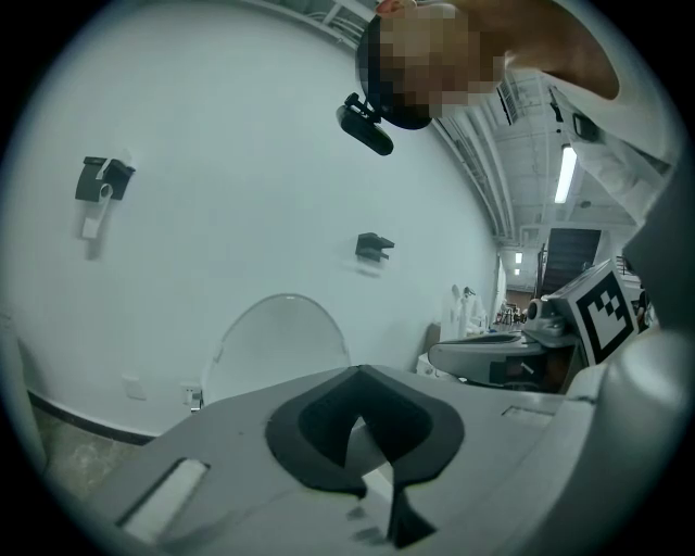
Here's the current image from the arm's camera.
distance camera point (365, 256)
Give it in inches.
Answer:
That's 31.5 inches.
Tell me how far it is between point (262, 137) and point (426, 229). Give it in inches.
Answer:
About 44.4 inches.
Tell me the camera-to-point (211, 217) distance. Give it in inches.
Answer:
Its depth is about 16.4 inches.
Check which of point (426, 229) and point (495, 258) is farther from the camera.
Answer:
The farther one is point (495, 258).
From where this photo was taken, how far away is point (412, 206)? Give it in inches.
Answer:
Around 39.8 inches.
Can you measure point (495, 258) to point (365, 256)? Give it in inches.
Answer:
Best guess: 166.7 inches.
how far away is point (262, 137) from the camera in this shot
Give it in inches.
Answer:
Somewhere near 18.3 inches.
